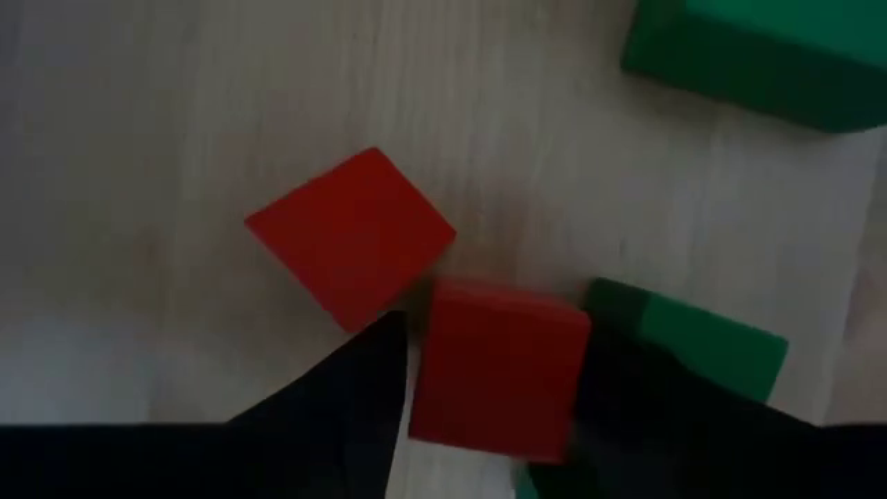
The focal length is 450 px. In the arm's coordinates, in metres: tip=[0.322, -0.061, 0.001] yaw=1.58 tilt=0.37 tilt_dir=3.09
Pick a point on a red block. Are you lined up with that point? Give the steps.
Red block: at (498, 366)
Where the gripper would land: (488, 331)
Offset right in the picture ≈ -0.001 m
Offset up in the picture ≈ -0.002 m
Picture right, in the arm's axes = (cos(yaw), sin(yaw)) = (cos(1.58), sin(1.58)) = (-0.009, 1.000)
Picture up, in the arm's axes = (-sin(yaw), cos(yaw)) = (-1.000, -0.009)
Move = offset right · picture right + offset up · picture up = -0.001 · (-0.009, 1.000) + (-0.002) · (-1.000, -0.009) = (0.002, -0.001) m
Goal = tip + move = (0.322, -0.061) + (0.002, -0.001) = (0.324, -0.062) m
Distance to move = √(0.002² + (-0.001)²) = 0.002 m
Lined up (within 0.02 m)? 0.002 < 0.02, so yes
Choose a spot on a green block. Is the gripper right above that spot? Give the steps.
Green block: at (692, 348)
Where the gripper would land: (488, 331)
Offset right in the picture ≈ 0.036 m
Offset up in the picture ≈ 0.001 m
Picture right, in the arm's axes = (cos(yaw), sin(yaw)) = (cos(1.58), sin(1.58)) = (-0.009, 1.000)
Picture up, in the arm's axes = (-sin(yaw), cos(yaw)) = (-1.000, -0.009)
Move = offset right · picture right + offset up · picture up = 0.036 · (-0.009, 1.000) + 0.001 · (-1.000, -0.009) = (-0.001, 0.036) m
Goal = tip + move = (0.322, -0.061) + (-0.001, 0.036) = (0.321, -0.025) m
Distance to move = √((-0.001)² + 0.036²) = 0.036 m
Lined up (within 0.02 m)? 0.036 ≥ 0.02, so no
